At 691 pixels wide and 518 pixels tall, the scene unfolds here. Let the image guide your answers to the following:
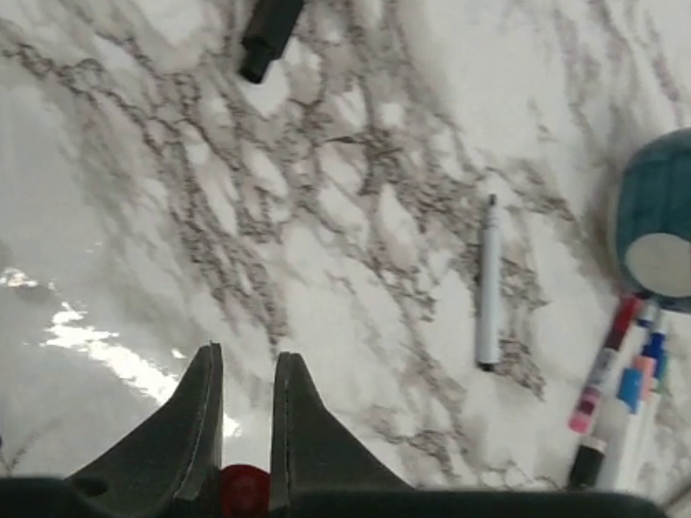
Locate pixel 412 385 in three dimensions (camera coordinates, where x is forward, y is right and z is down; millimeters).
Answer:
(302, 30, 58)

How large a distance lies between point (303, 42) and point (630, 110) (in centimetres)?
28.3

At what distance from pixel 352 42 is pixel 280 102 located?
1.78 inches

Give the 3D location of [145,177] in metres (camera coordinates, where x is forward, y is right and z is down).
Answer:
(0.200, -0.063, -0.026)

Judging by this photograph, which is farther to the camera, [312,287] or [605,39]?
[605,39]

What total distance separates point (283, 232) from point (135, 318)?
6.6 centimetres

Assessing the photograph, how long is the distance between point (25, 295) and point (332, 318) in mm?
121

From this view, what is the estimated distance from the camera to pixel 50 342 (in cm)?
18.2

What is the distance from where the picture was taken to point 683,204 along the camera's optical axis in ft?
1.204

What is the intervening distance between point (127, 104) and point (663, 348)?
0.434m

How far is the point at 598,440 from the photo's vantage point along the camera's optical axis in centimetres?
42.6

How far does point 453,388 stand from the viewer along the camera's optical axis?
324 millimetres

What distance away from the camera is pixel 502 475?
0.362m

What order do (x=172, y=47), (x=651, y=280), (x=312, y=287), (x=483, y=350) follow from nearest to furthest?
(x=172, y=47)
(x=312, y=287)
(x=483, y=350)
(x=651, y=280)

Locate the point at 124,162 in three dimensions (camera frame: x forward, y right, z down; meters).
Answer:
(0.195, -0.068, -0.030)

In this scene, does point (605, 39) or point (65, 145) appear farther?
point (605, 39)

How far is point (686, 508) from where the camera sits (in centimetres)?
56.4

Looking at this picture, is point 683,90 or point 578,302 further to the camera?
point 683,90

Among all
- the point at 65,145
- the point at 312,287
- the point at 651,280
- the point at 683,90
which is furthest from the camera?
the point at 683,90

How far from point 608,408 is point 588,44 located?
23.2 cm

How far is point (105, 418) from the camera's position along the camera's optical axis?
7.67 inches

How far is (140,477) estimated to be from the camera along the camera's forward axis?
0.251 ft

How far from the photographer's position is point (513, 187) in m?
0.350
